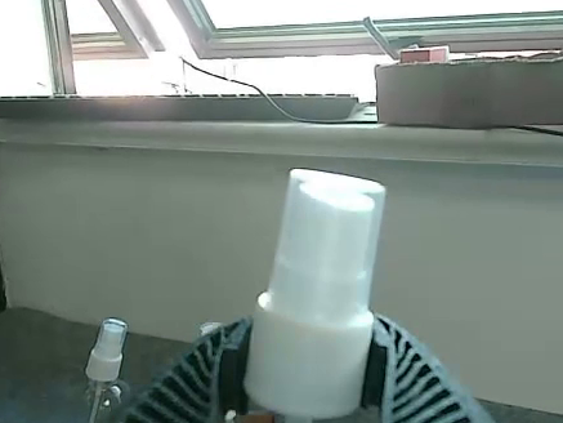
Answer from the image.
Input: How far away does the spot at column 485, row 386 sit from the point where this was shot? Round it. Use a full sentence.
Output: The spot at column 485, row 386 appears at a camera distance of 0.54 meters.
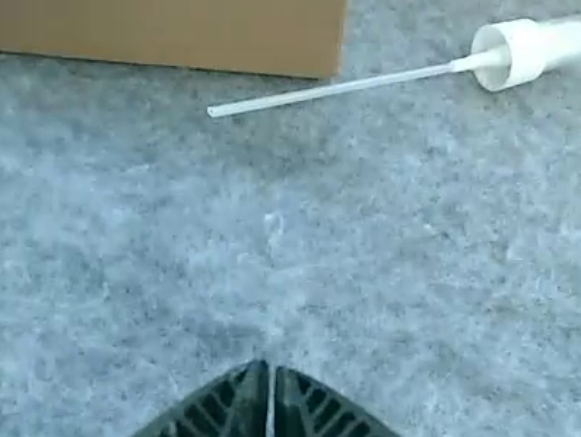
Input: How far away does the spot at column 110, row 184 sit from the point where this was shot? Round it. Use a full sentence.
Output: The spot at column 110, row 184 appears at a camera distance of 0.21 meters.
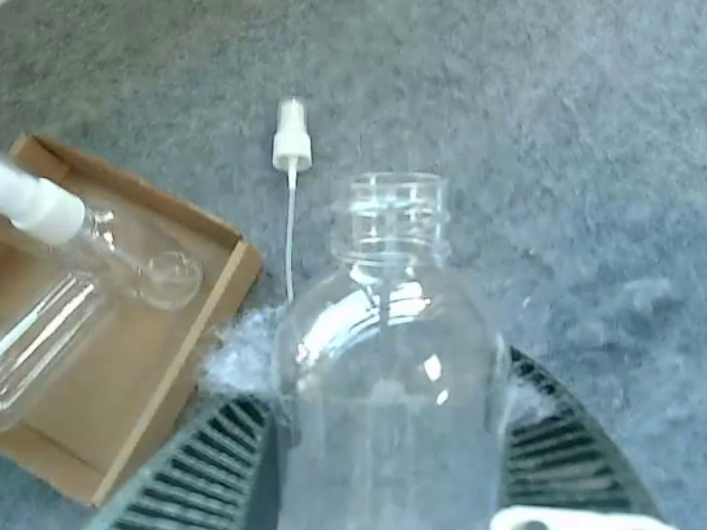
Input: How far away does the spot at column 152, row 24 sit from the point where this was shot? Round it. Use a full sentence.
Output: The spot at column 152, row 24 appears at a camera distance of 0.40 meters.
